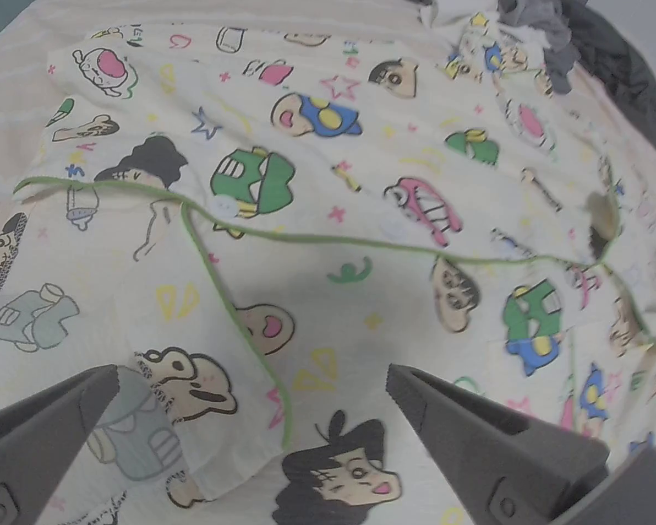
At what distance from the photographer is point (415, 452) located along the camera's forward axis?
0.117 meters

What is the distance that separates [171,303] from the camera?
0.369 ft

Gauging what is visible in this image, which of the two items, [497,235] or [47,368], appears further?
[497,235]

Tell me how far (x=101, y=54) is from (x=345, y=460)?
0.994 ft

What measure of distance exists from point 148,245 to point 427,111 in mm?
208

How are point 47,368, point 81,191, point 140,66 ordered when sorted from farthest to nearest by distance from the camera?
point 140,66 → point 81,191 → point 47,368

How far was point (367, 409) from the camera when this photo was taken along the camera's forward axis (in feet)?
0.389

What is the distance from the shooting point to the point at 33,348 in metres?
0.084

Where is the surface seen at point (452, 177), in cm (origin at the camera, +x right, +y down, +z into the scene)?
(8.2, -5.2, 17.9)

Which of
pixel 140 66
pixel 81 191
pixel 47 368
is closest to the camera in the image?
pixel 47 368

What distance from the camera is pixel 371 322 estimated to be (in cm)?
13.3

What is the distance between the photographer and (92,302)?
10.0 cm

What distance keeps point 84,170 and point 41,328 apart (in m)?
0.089

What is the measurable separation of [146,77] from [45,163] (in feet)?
0.337

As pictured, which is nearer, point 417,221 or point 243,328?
point 243,328

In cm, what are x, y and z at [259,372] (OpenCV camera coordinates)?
(-2.7, 4.6, 11.3)

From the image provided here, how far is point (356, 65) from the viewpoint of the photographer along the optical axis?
0.654 ft

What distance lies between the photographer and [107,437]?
0.086 meters

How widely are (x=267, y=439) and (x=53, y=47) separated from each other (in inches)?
16.11

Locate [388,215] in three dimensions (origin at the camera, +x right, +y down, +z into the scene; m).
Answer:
(0.033, -0.025, 0.156)

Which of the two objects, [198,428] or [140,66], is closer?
[198,428]

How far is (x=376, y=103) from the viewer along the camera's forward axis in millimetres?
188
